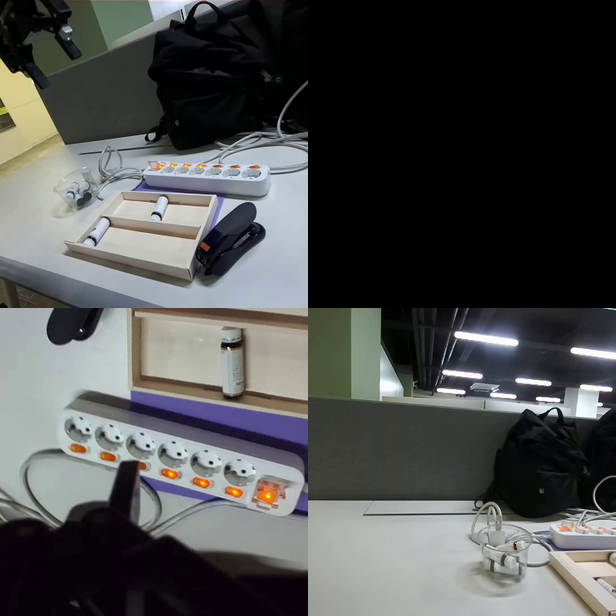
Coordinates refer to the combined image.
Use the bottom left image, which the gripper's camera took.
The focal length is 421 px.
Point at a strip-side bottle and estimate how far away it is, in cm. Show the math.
Position in the image: (233, 367)
Edges: (231, 327), (233, 397)
Apparent span = √((233 - 231)² + (397 - 327)²) = 70 px
True span ≈ 8.0 cm
Distance from the camera = focal length × true span / apparent span = 421 × 8.0 / 70 = 48.1 cm
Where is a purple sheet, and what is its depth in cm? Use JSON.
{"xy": [283, 430], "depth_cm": 51.4}
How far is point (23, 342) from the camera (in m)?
0.545
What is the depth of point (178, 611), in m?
0.082
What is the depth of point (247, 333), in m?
0.464
